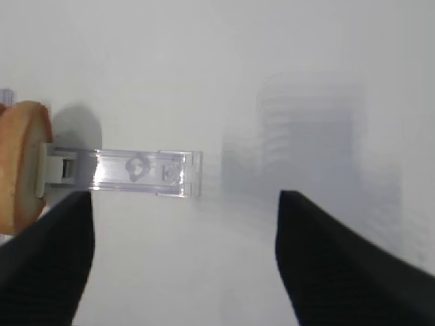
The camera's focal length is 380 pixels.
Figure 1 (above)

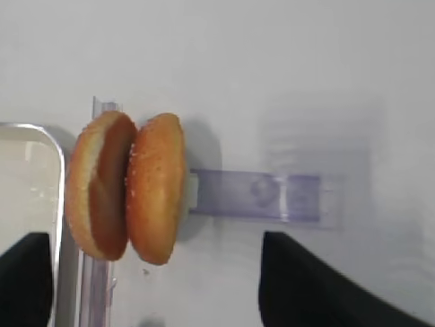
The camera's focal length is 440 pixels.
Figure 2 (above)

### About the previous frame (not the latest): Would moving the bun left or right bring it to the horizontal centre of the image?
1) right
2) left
1)

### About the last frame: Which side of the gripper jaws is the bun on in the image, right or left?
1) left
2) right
1)

